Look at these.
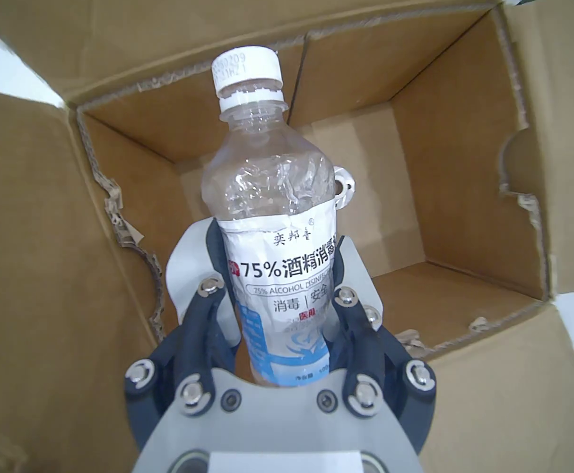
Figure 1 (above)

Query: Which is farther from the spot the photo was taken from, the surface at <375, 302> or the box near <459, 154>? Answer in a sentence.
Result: The box near <459, 154> is the farther one.
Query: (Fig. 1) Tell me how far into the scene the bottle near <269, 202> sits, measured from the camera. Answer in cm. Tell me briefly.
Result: Depth: 9 cm.
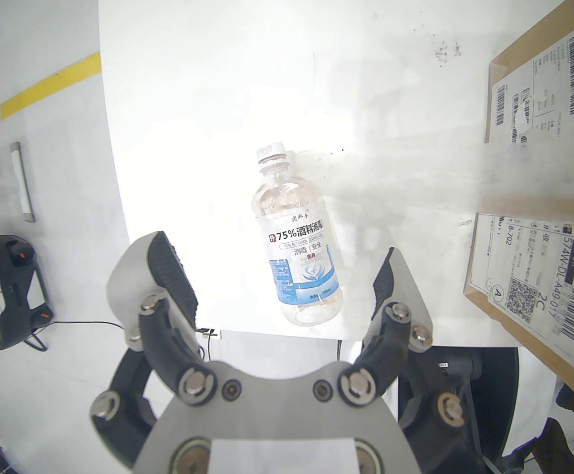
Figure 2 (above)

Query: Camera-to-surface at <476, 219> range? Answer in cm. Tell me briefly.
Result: Estimated at 21 cm.
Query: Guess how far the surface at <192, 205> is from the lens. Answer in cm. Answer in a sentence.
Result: That's 28 cm.
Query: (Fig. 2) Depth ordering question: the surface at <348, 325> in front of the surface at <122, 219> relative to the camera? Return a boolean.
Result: true
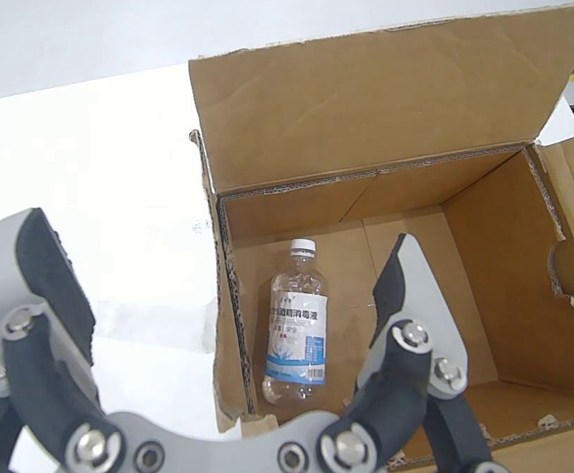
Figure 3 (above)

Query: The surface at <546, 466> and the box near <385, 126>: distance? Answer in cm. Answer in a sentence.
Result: It's about 27 cm.
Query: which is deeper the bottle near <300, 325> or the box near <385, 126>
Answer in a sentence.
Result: I think the bottle.
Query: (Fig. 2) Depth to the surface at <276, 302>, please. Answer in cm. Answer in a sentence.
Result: It's 28 cm away.
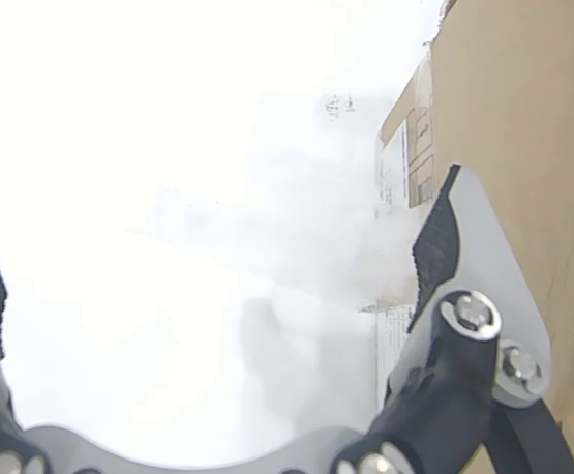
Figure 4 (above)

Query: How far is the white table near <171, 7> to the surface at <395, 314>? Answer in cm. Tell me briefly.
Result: roughly 33 cm
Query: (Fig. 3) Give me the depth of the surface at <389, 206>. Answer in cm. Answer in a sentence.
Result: I'd say 45 cm.
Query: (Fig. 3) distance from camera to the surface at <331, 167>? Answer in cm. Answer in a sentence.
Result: It's 31 cm away.
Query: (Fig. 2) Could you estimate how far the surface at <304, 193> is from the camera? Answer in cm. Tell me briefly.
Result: Roughly 19 cm.
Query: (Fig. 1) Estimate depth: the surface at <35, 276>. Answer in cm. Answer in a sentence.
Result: The depth is 8 cm.
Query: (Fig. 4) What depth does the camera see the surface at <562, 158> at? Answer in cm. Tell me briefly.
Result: 15 cm or so.
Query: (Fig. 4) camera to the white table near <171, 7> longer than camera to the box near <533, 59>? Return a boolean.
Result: true
